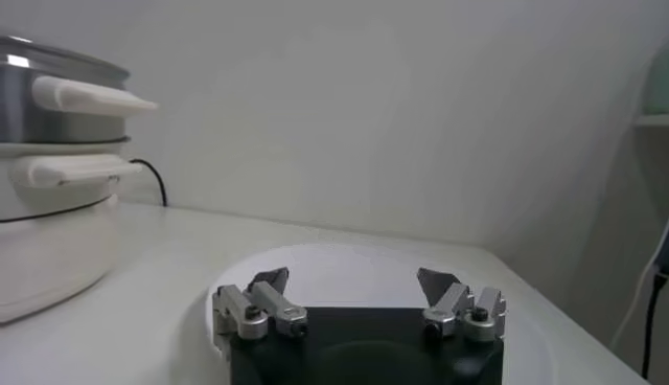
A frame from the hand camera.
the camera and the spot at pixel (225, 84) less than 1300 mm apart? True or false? true
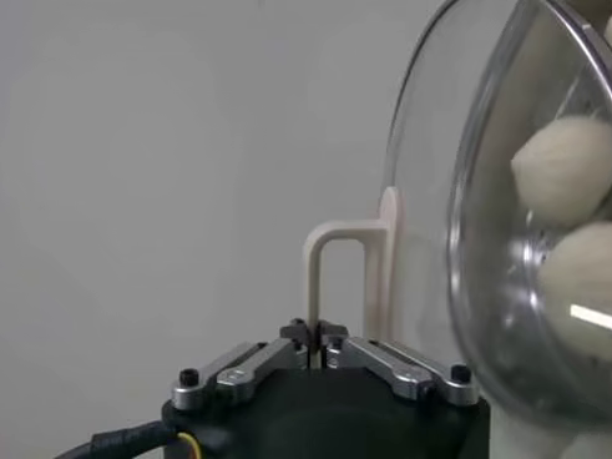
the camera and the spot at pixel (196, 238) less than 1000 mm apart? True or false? true
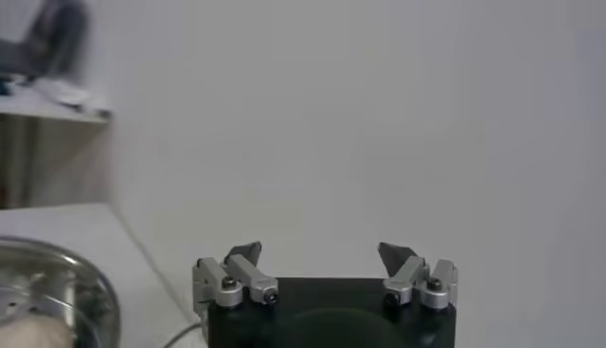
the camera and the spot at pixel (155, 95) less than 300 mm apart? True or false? false
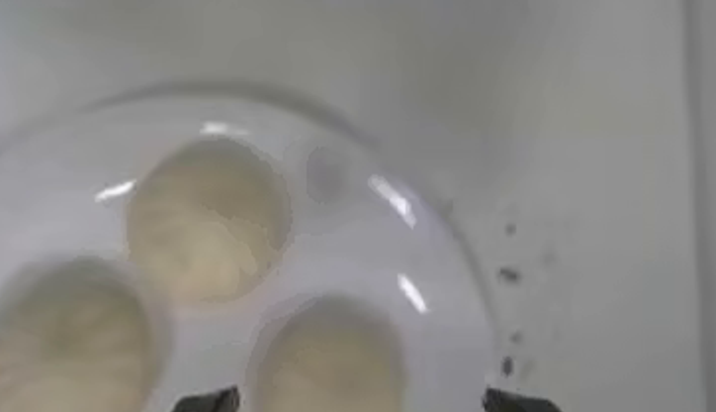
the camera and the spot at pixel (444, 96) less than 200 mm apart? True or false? false
